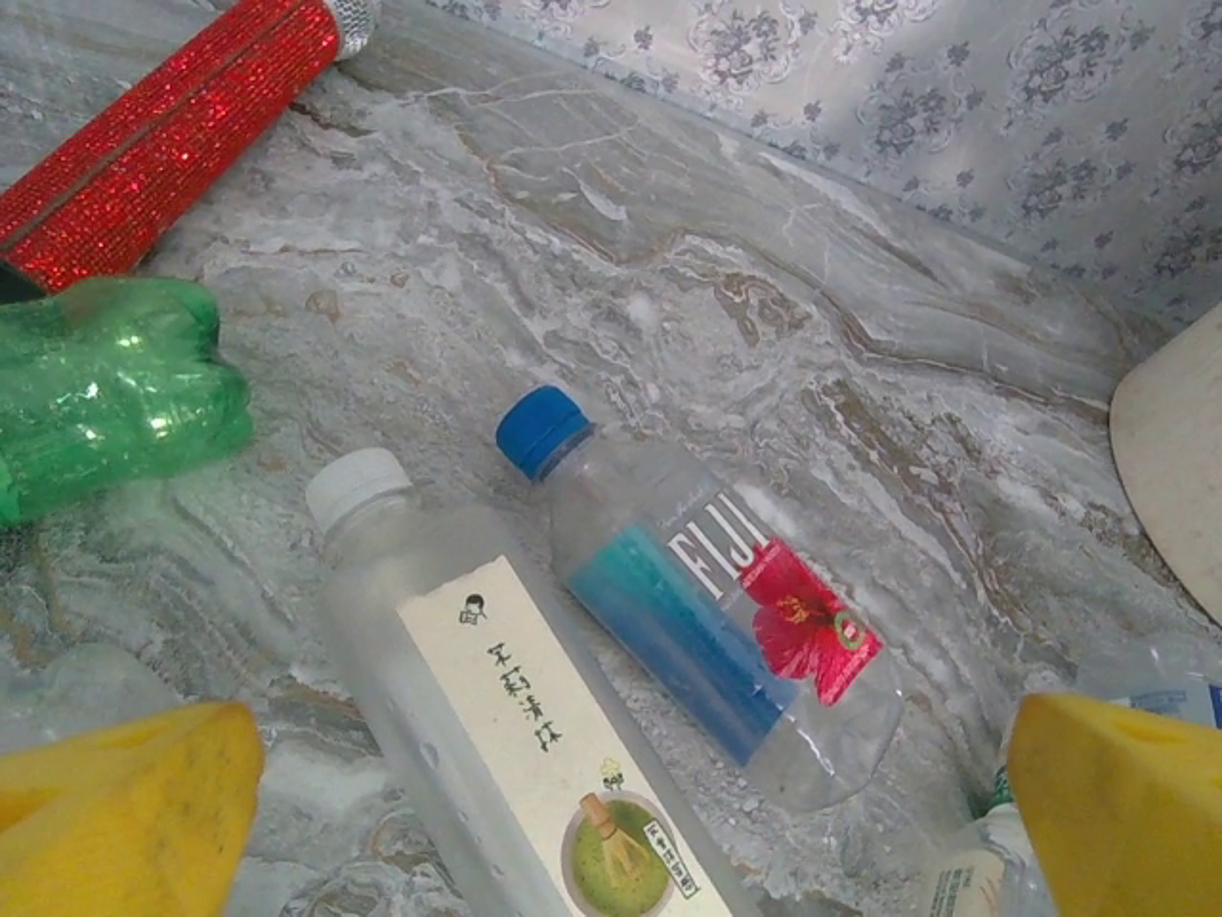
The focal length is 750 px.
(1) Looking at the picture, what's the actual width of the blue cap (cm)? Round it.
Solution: 3 centimeters.
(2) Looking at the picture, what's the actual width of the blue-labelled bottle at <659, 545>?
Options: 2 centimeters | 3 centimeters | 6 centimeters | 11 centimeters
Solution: 6 centimeters
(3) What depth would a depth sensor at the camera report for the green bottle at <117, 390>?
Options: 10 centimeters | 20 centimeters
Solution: 20 centimeters
